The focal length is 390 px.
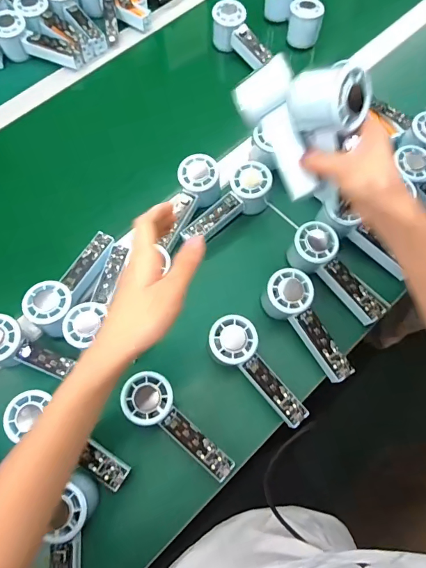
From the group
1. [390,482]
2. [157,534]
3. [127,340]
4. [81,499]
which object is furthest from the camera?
[390,482]

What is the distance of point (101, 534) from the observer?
43.9 centimetres

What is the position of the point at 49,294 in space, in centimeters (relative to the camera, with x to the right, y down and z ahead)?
(-20.3, 1.3, 48.8)

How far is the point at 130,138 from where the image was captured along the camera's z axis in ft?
3.310

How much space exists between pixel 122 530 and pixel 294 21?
0.831m

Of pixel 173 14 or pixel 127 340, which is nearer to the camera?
pixel 127 340

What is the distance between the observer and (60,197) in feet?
3.089

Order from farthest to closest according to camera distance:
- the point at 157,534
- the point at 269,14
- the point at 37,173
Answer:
1. the point at 37,173
2. the point at 269,14
3. the point at 157,534

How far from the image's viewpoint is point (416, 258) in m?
0.384

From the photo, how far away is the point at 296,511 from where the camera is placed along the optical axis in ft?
1.799

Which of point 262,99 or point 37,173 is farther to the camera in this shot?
point 37,173

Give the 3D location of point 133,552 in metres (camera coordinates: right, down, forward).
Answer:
(-0.090, 0.304, 0.445)

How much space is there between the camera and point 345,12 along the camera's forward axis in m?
1.123

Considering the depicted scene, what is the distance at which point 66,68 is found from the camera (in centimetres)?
71.5

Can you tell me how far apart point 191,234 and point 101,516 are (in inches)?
14.31

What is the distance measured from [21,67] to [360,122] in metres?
0.665

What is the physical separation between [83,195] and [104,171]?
0.271ft

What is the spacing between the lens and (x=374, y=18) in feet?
3.872

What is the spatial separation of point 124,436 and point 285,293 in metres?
0.262

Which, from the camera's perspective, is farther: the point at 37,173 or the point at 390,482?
the point at 390,482

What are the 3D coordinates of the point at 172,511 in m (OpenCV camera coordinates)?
(-0.048, 0.273, 0.469)

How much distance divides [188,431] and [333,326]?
0.782 ft

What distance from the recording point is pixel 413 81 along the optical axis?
84.6 cm
